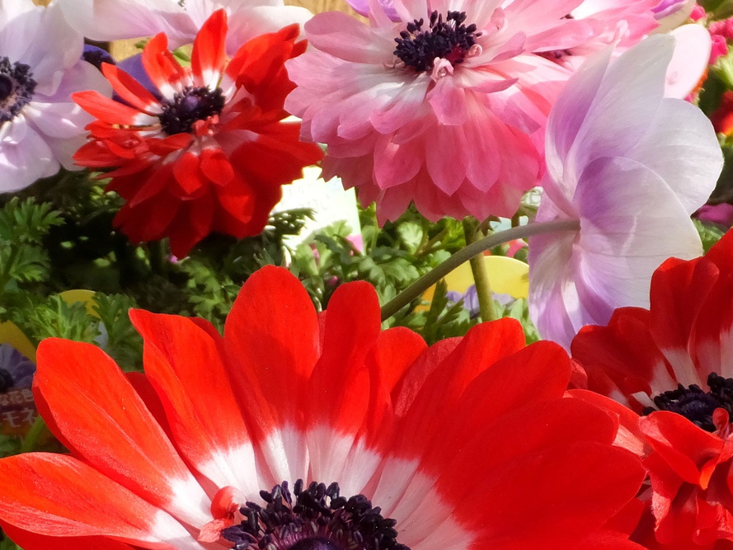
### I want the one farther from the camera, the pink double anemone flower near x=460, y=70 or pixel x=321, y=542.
The pink double anemone flower near x=460, y=70

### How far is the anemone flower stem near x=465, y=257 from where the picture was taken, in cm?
22.1 centimeters

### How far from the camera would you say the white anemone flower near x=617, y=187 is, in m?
0.204 meters

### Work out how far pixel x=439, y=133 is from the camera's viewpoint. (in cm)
23.2 centimeters

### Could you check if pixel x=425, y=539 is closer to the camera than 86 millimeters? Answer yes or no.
No

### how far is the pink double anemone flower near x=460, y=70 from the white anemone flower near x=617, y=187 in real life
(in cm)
5.0 centimeters

